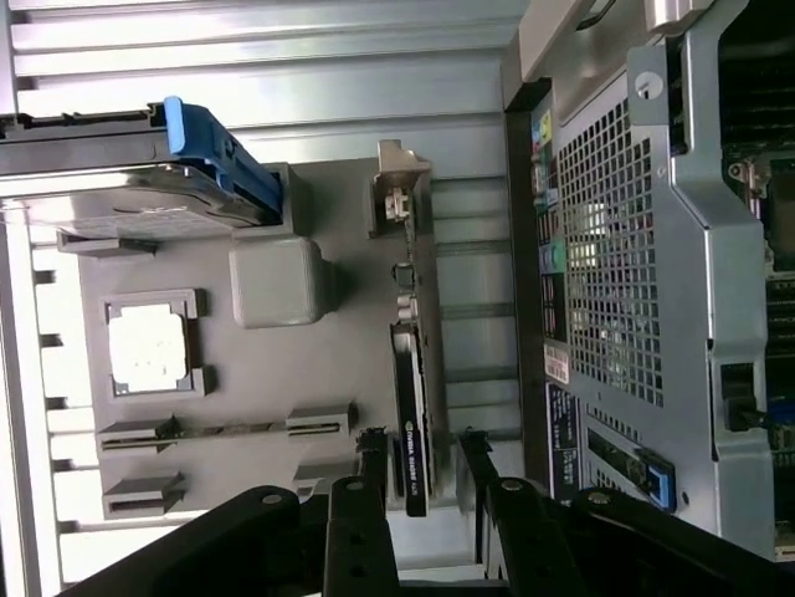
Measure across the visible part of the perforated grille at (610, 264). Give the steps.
Physical size ≈ 11.0 cm
Opposite edges: (603, 117), (616, 386)
Size in pixels = √((616 - 603)² + (386 - 117)²) = 269 px
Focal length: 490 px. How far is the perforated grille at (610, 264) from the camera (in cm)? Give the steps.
Distance from the camera = focal length · physical size / size in pixels = 490 · 11.0 / 269 = 20.0 cm
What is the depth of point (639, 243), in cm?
17.4
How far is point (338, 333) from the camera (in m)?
0.304
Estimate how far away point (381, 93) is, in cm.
30.0
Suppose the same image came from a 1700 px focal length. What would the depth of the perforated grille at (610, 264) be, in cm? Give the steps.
Distance from the camera = focal length · physical size / size in pixels = 1700 · 11.0 / 269 = 69.5 cm
